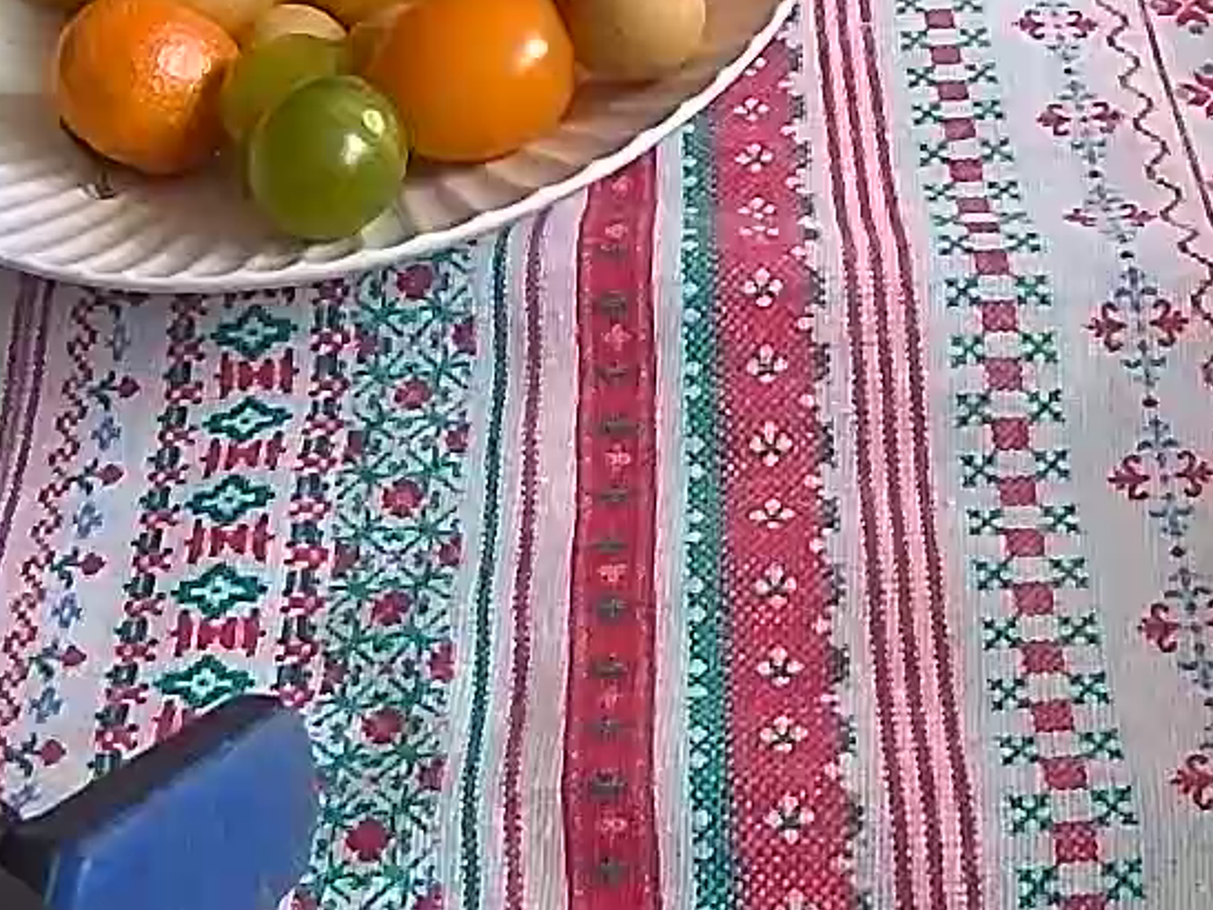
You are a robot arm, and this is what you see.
- the green tomato located at column 322, row 163 width estimate: 1.1 inches.
- the green tomato located at column 322, row 163 depth from viewpoint: 10.2 inches.
